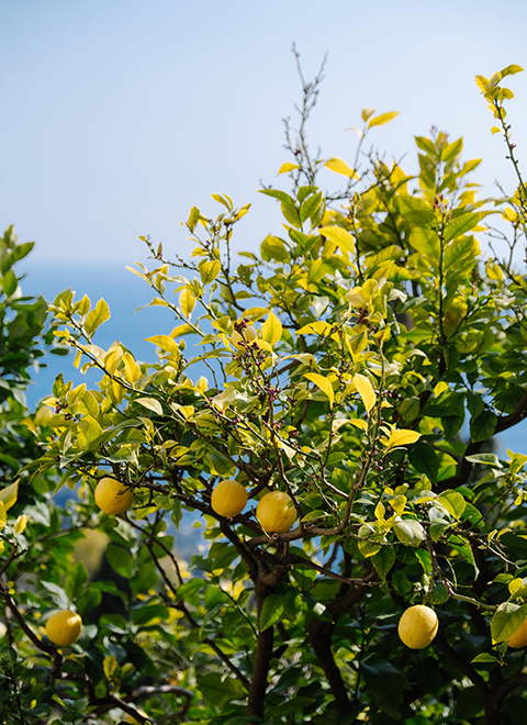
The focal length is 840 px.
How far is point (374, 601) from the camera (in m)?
1.788
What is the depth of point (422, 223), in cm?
162.7
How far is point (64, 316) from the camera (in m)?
1.370
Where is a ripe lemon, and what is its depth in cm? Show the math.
Position in the image: (417, 626)
Edges: (411, 648), (424, 606)
Span in the image = sqrt((424 - 411)**2 + (648 - 606)**2) = 44 px
True span ~ 6.6 cm
Depth = focal length * true span / span in the image = 840 * 6.6 / 44 = 126.0 cm
